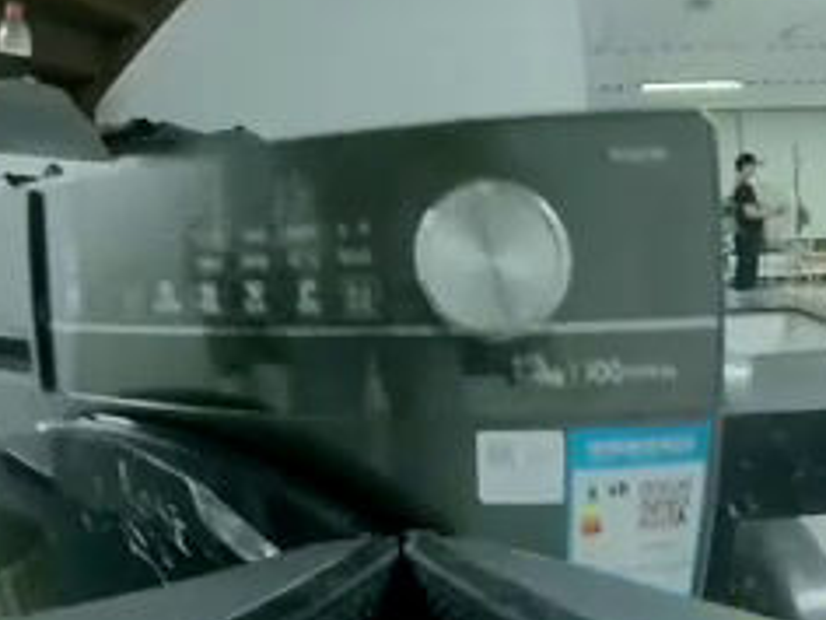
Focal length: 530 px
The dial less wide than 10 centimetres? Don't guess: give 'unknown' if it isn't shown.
Yes.
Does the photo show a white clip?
No.
